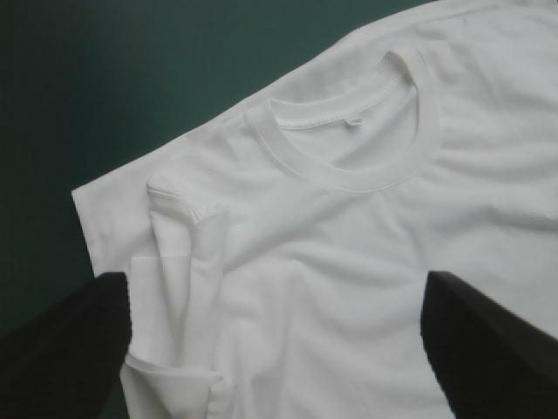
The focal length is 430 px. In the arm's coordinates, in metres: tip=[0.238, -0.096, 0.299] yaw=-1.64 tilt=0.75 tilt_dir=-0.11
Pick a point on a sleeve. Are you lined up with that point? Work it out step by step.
Sleeve: at (171, 380)
Spot straight below the gripper: (268, 343)
Gap right in the picture ≈ -0.069 m
Gap up in the picture ≈ -0.023 m
Picture right, in the arm's axes = (cos(yaw), sin(yaw)) = (cos(-1.64), sin(-1.64)) = (-0.069, -0.998)
Picture up, in the arm's axes = (-sin(yaw), cos(yaw)) = (0.998, -0.069)
Move = gap right × picture right + gap up × picture up = -0.069 × (-0.069, -0.998) + (-0.023) × (0.998, -0.069) = (-0.018, 0.070) m
Goal = tip + move = (0.238, -0.096) + (-0.018, 0.070) = (0.220, -0.026) m
Length of the move = √((-0.018)² + 0.070²) = 0.072 m
Lined up (within 0.02 m)? 0.072 ≥ 0.02, so no
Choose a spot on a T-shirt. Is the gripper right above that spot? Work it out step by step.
T-shirt: at (305, 220)
Spot straight below the gripper: (268, 343)
Gap right in the picture ≈ 0.034 m
Gap up in the picture ≈ 0.099 m
Picture right, in the arm's axes = (cos(yaw), sin(yaw)) = (cos(-1.64), sin(-1.64)) = (-0.069, -0.998)
Picture up, in the arm's axes = (-sin(yaw), cos(yaw)) = (0.998, -0.069)
Move = gap right × picture right + gap up × picture up = 0.034 × (-0.069, -0.998) + 0.099 × (0.998, -0.069) = (0.096, -0.041) m
Goal = tip + move = (0.238, -0.096) + (0.096, -0.041) = (0.334, -0.137) m
Length of the move = √(0.096² + (-0.041)²) = 0.104 m
Lined up (within 0.02 m)? 0.104 ≥ 0.02, so no
